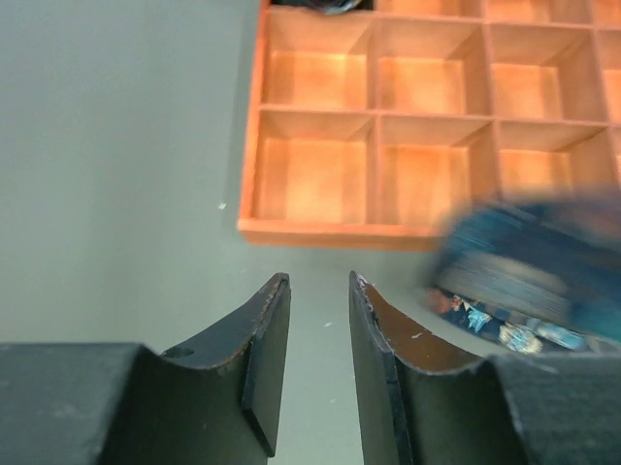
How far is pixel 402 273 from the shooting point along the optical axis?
285mm

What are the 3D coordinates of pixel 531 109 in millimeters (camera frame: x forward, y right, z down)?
(321, 184, -105)

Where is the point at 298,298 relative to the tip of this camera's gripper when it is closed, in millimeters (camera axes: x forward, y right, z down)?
(128, -13, 29)

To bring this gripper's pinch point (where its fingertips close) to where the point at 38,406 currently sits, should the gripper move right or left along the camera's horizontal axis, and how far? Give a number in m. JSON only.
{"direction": "left", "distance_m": 0.024}

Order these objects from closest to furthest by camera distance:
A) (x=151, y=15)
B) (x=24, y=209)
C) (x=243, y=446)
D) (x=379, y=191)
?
(x=243, y=446), (x=379, y=191), (x=24, y=209), (x=151, y=15)

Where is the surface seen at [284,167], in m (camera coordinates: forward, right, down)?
(0.298, -0.024, -0.052)

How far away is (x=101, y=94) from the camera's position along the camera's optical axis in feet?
1.021

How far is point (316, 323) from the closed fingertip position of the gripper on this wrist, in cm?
13.2

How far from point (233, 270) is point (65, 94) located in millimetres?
206

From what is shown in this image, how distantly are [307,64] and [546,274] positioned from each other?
24.5cm

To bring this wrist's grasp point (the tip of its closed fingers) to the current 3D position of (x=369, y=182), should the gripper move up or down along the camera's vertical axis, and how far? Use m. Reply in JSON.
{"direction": "up", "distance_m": 0.057}

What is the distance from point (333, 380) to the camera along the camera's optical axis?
0.264m

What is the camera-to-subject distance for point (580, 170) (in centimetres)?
29.9

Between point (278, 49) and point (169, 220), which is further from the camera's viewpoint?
point (278, 49)

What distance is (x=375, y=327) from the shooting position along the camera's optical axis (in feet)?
0.295

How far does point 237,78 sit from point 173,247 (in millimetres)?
152

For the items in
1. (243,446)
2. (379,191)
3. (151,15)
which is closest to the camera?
(243,446)

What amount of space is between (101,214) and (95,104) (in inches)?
3.80

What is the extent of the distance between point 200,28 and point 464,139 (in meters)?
0.245

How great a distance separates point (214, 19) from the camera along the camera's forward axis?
0.334 meters

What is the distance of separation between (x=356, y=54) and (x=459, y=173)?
0.133m

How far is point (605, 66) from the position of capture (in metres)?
0.326

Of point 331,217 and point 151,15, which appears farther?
point 151,15

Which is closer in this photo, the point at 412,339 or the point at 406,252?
the point at 412,339

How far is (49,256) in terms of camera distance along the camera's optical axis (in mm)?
276

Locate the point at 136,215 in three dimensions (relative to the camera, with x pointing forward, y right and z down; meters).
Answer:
(0.287, -0.136, -0.013)

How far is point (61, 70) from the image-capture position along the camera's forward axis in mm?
315
